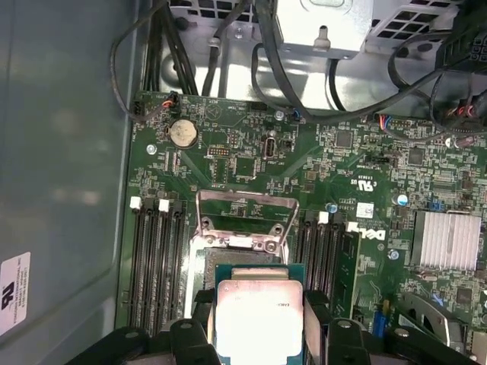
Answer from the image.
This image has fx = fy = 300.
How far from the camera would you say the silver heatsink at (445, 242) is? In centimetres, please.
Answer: 22.9 centimetres.
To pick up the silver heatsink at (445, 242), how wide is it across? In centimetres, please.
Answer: 4.9 centimetres.
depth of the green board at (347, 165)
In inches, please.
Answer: 9.3 inches.
